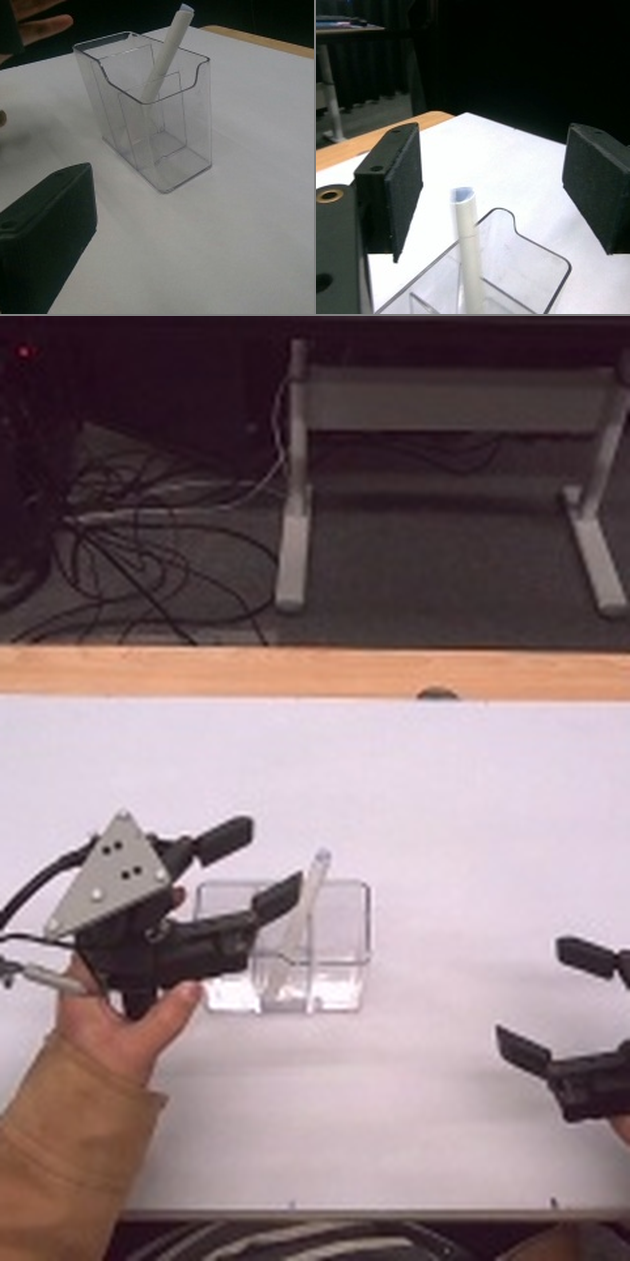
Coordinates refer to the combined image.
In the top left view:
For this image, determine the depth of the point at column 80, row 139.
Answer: 33.4 cm.
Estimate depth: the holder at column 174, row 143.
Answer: About 22.1 cm.
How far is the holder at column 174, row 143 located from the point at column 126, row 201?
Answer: Just about 6.7 cm.
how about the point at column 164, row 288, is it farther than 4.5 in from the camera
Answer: Yes
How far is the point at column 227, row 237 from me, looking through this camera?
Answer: Maybe 20.2 cm.
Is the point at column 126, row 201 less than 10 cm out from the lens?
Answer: No
